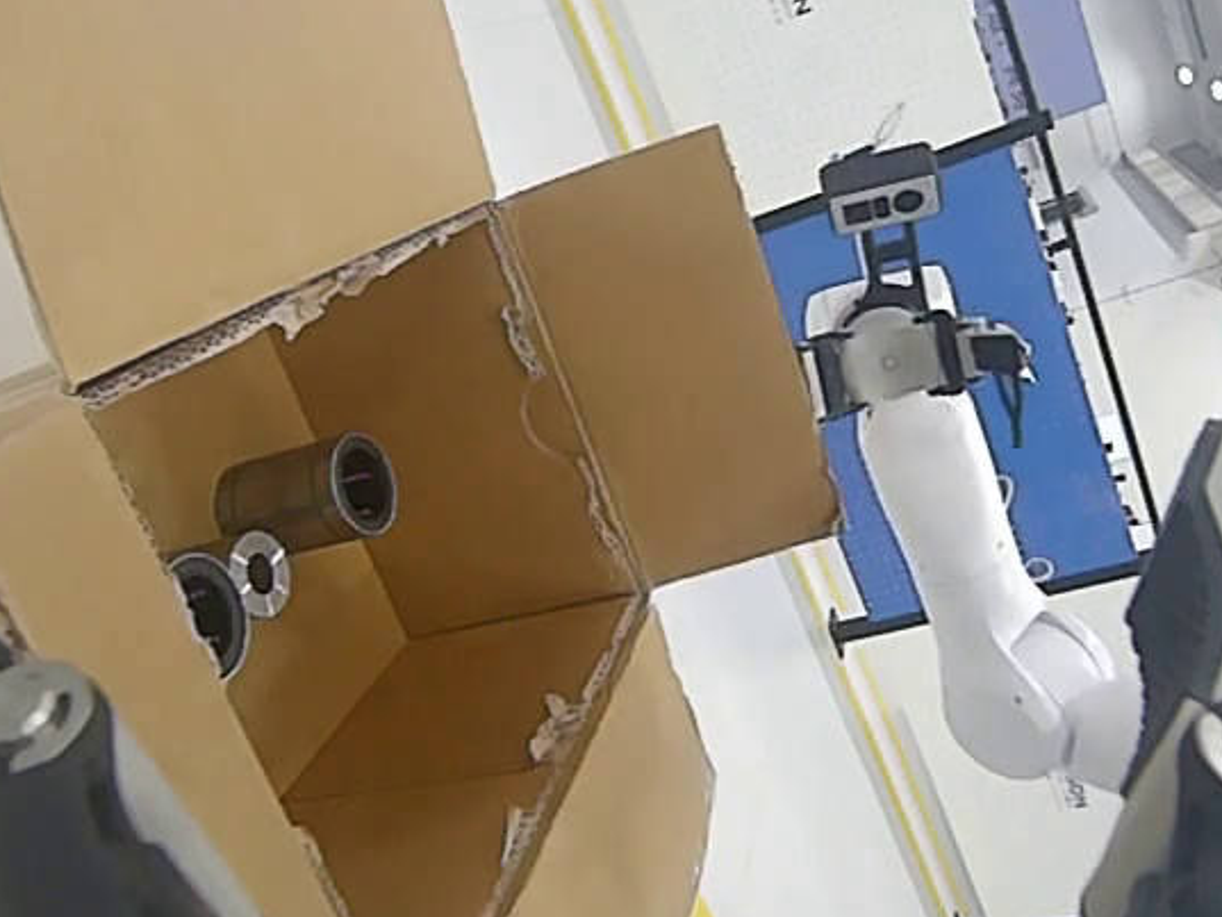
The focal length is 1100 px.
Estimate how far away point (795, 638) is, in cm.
355.6
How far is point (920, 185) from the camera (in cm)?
61.2
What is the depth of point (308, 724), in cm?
54.2
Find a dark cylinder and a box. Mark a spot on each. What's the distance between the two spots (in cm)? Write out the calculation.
Dark cylinder: pixel (308, 497), depth ≈ 50.8 cm
Box: pixel (449, 772), depth ≈ 49.0 cm
Difference in the image plane ≈ 14.1 cm
Depth difference = 50.8 − 49.0 = 1.8 cm
Straight-line distance = √(difference in the image plane² + depth difference²) = √(14.1² + 1.8²) = 14.2 cm
